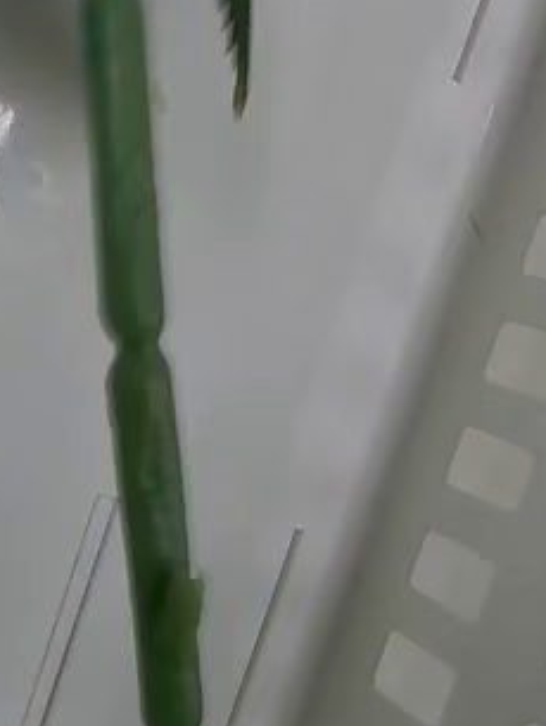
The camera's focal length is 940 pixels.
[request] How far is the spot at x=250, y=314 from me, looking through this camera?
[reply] 18.2 centimeters.
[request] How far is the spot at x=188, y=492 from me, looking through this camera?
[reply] 18.4 centimeters.
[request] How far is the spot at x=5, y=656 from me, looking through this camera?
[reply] 17.2 centimeters.
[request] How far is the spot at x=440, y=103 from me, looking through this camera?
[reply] 19.6 centimeters.
